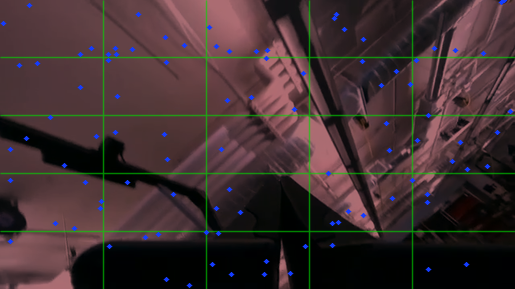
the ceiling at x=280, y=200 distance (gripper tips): 1.1 inches
